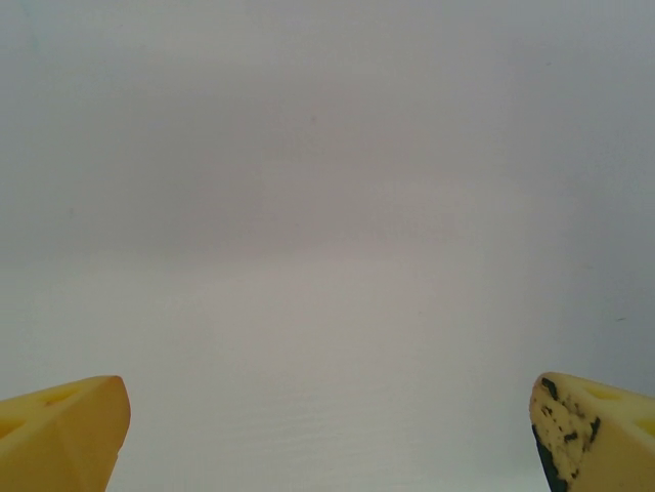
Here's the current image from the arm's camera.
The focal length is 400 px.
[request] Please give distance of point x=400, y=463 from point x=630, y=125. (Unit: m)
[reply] Around 0.307 m.
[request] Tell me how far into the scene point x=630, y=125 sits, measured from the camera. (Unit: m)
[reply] Around 0.311 m.
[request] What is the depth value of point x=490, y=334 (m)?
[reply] Around 0.233 m.
